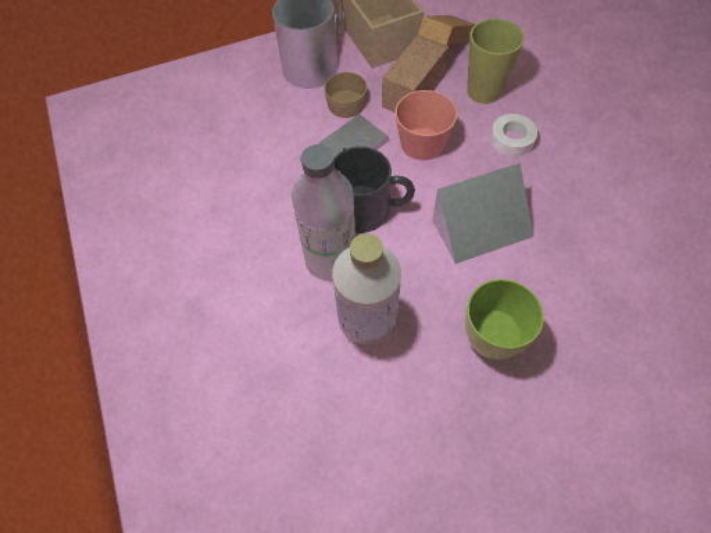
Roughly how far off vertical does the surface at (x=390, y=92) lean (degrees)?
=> 0°
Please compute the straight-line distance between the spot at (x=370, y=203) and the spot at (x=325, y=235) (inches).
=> 3.6 inches
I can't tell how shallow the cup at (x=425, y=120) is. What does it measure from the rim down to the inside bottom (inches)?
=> 2.2 inches
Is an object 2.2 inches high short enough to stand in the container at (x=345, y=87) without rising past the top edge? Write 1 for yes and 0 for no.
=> 0
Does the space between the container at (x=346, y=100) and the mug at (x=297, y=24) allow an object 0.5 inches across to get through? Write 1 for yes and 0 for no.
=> 1
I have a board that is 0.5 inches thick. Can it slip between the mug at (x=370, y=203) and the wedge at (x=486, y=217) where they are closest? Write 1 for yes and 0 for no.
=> 1
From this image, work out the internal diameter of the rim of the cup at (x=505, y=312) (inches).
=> 2.9 inches
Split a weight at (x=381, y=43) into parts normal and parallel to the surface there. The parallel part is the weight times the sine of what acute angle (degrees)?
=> 90°
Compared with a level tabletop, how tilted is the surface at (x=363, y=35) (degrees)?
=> 90°
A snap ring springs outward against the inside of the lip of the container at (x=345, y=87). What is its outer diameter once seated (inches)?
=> 2.2 inches
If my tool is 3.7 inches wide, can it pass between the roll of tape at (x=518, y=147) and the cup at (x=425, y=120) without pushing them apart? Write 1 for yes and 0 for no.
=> 0
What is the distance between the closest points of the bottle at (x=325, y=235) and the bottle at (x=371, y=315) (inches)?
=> 1.0 inches
